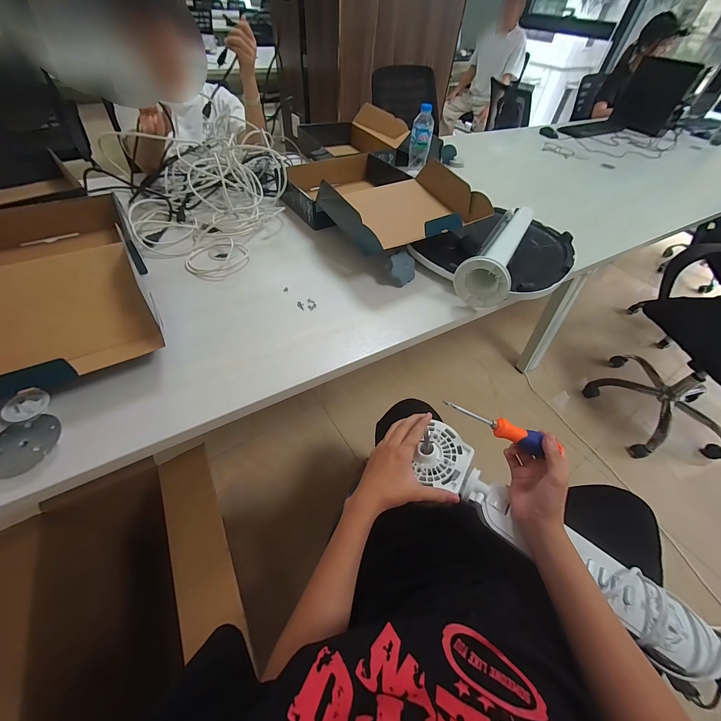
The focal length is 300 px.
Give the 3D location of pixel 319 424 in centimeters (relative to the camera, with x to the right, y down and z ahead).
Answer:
(-17.7, 27.4, 129.5)

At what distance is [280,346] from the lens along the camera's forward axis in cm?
52.5

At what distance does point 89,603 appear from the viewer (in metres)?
0.567

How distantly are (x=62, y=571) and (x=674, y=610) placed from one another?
971 mm

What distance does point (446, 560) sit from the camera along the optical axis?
1.488ft

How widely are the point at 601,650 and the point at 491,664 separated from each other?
0.404ft

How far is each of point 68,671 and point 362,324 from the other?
77.6 cm

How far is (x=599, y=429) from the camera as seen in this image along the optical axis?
4.567 feet

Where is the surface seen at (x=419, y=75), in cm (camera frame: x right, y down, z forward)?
(35.0, -168.4, 178.9)

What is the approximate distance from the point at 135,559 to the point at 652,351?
8.387 feet

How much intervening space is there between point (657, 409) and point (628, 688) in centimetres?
155.8

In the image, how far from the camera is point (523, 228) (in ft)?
2.443

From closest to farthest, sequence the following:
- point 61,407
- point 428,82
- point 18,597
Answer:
point 61,407 → point 18,597 → point 428,82

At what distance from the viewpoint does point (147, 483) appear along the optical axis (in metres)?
0.746

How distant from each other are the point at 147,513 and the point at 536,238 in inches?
48.09

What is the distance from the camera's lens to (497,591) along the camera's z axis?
0.412 m

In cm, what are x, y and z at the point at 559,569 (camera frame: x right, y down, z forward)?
(24.6, 25.8, 37.5)

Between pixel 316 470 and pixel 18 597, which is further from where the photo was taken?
pixel 316 470

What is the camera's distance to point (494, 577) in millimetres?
425

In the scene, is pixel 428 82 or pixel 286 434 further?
pixel 428 82

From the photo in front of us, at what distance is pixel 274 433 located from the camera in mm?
1218

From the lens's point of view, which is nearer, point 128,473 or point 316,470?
point 128,473

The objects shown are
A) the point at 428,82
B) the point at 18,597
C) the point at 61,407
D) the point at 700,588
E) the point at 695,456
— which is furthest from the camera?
the point at 428,82
